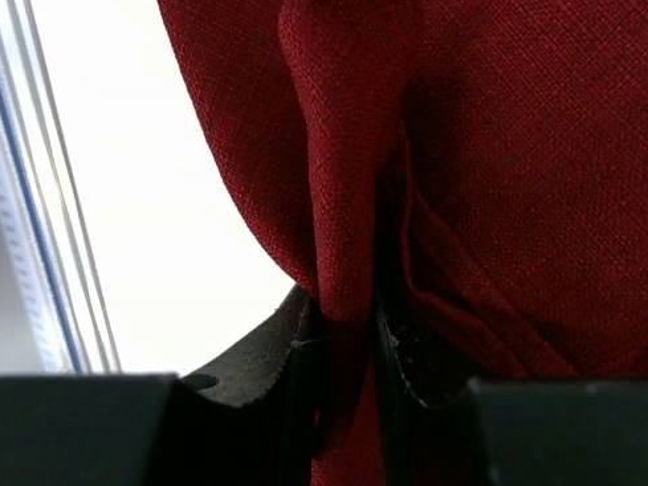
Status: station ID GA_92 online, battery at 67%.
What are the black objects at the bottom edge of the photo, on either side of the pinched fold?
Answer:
gripper fingers
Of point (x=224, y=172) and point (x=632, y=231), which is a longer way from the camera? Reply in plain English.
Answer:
When point (x=224, y=172) and point (x=632, y=231) are compared by camera distance, the farther is point (x=224, y=172).
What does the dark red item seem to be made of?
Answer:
It seems to be made of woven fabric.
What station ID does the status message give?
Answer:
The station ID is GA_92.
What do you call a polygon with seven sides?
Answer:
a heptagon
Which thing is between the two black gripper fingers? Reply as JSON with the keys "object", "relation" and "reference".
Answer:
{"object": "fold of red cloth", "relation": "between", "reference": "black gripper fingers"}
